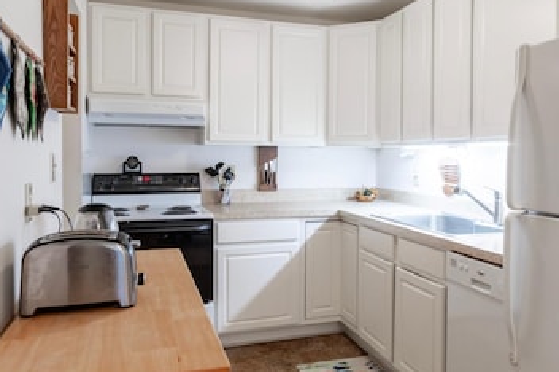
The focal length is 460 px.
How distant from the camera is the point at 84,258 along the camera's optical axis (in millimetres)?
1317

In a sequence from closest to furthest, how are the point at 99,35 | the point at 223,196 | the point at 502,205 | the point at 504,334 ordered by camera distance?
the point at 504,334, the point at 502,205, the point at 99,35, the point at 223,196

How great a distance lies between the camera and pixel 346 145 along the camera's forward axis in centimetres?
347

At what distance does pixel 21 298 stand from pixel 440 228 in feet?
7.98

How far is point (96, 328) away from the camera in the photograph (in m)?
1.21

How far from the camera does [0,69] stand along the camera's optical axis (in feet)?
3.55

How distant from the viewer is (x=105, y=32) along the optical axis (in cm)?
299

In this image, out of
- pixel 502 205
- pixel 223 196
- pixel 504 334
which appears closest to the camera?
pixel 504 334

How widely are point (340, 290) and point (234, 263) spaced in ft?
2.60

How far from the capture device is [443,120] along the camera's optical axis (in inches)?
99.3

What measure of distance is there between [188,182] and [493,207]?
2078 millimetres

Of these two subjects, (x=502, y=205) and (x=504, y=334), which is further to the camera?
(x=502, y=205)

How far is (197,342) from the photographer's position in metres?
1.13

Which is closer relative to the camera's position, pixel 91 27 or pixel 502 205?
pixel 502 205

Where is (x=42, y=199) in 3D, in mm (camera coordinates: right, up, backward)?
(-865, -46, -1700)

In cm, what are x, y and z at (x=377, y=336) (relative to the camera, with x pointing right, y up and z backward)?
(59, -89, -276)

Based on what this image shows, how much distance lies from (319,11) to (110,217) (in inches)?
95.5

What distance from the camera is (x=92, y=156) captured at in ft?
10.8

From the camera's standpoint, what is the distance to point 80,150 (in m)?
2.68

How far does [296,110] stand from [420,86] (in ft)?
3.21

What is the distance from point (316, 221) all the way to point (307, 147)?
721 mm

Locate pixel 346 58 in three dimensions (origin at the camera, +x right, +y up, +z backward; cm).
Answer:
(51, 97, -338)

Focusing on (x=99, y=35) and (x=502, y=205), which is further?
(x=99, y=35)
